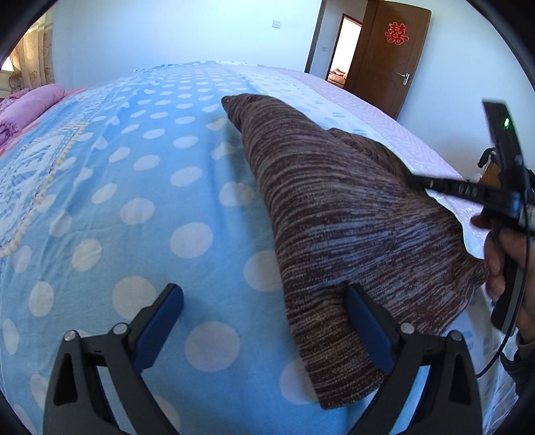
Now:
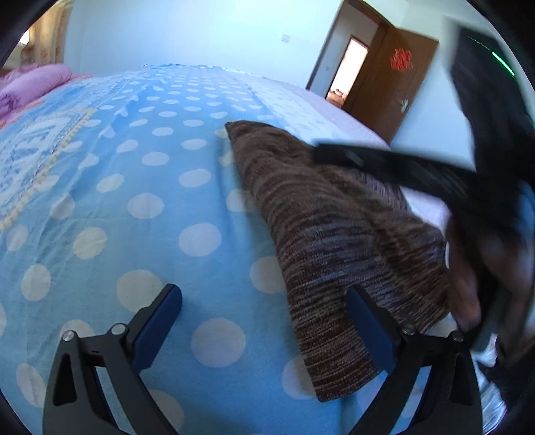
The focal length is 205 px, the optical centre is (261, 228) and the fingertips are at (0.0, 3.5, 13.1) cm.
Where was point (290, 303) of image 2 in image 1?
[287, 307]
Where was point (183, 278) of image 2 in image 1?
[177, 281]
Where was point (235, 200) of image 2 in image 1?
[228, 194]
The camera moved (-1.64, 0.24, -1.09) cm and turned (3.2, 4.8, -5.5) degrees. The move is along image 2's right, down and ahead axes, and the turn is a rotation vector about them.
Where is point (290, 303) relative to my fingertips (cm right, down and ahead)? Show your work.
Same point in image 1: (287, 307)
Lens distortion: small
With the camera's turn undone = (287, 307) rotated by (-3.2, -4.8, 5.5) degrees = (262, 321)
Disparity in x = 262 - 290 = -28 px
Pixels from centre = 262 - 261 = 1 px
Depth = (focal length · move right - pixels from centre · move ahead) / disparity = (205 · (-1.64) - 1 · (-1.09)) / (-28) = (-336.2 - (-1.09)) / (-28) = -335.11 / (-28) = 12.0 cm
Right of the camera ≈ 1.8 cm
Down from the camera ≈ 4.7 cm
From the fingertips = (right, down, depth) - fingertips = (1.8, 4.7, 12.0) - (0.0, 3.5, 13.1) = (1.8, 1.2, -1.1) cm
Between the fingers? yes
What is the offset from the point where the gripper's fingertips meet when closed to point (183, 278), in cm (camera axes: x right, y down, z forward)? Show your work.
Same point in image 1: (177, 281)
Lens distortion: too large to triangulate
Depth by eye ≈ 11.8 cm
Right of the camera ≈ -4.9 cm
Down from the camera ≈ 3.1 cm
From the fingertips = (right, down, depth) - fingertips = (-4.9, 3.1, 11.8) - (0.0, 3.5, 13.1) = (-4.9, -0.4, -1.3) cm
Between the fingers? maybe
